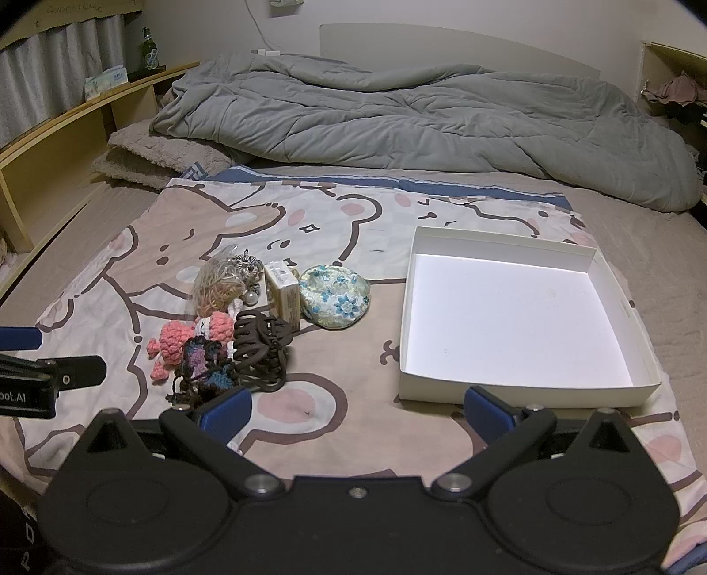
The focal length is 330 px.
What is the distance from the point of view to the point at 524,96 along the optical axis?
0.837 metres

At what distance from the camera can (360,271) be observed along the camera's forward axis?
19.18 inches

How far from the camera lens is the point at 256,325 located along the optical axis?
345 mm

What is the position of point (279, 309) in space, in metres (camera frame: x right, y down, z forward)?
(-0.093, 0.003, 0.372)

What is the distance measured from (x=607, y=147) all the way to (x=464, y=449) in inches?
40.47

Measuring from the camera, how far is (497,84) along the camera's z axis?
0.861 meters

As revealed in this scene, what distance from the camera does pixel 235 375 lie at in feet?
1.035

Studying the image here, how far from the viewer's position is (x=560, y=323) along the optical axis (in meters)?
0.394

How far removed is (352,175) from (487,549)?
2.583 ft

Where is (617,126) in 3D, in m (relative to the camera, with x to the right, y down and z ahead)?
(0.883, -0.620, 0.741)

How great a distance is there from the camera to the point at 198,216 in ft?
2.055

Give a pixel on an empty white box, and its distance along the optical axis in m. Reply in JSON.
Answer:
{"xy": [517, 319], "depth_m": 0.404}

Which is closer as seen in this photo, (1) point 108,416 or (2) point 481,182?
(1) point 108,416

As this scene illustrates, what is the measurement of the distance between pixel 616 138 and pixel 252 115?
44.57 inches

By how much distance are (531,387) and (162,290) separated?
527 millimetres

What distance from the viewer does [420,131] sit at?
30.32 inches

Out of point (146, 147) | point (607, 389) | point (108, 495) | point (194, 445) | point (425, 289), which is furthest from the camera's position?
point (146, 147)
